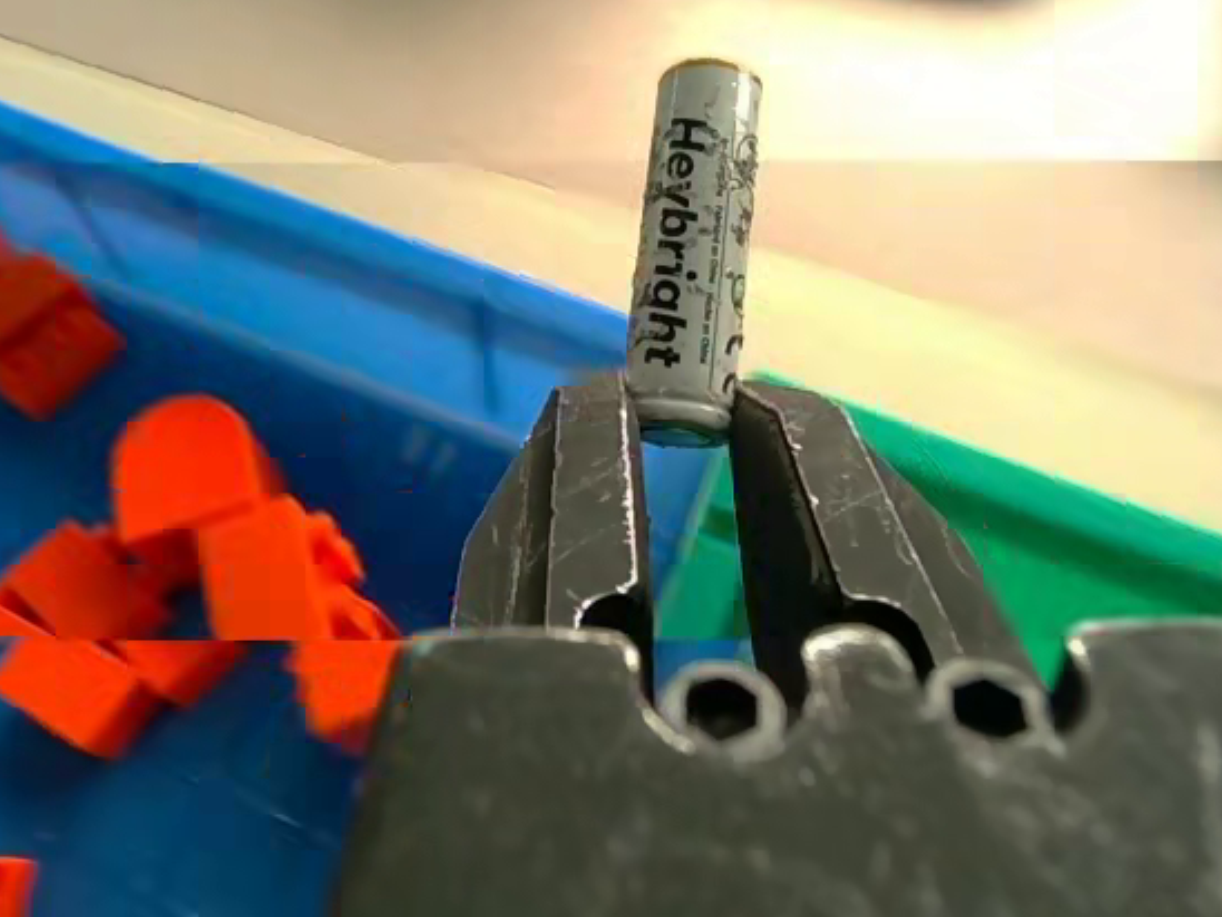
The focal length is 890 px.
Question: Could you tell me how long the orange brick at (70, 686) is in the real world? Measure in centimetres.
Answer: 3.2

